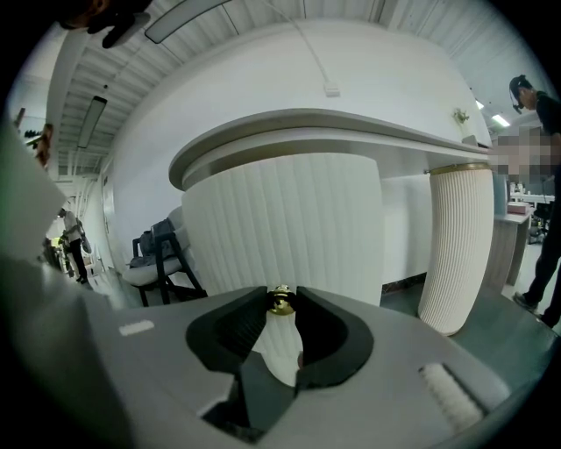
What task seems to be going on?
Gripping a small shiny object

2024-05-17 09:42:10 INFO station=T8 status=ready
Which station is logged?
The logged station is T8.

Who's farther from the camera here, the spot at x=323, y=156 or the spot at x=192, y=167? Answer in JSON.
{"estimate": "spot at x=192, y=167"}

Less than 8 cm between the lens and the spot at x=279, y=125? Answer in JSON.
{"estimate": false}

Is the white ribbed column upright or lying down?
The white ribbed column is standing upright.

Is the small brass knob near x=280, y=301 nearer to the point the photo was taken from than the spot at x=235, y=151? Answer in JSON.
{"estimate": true}

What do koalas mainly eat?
Eucalyptus leaves

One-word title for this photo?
Workspace

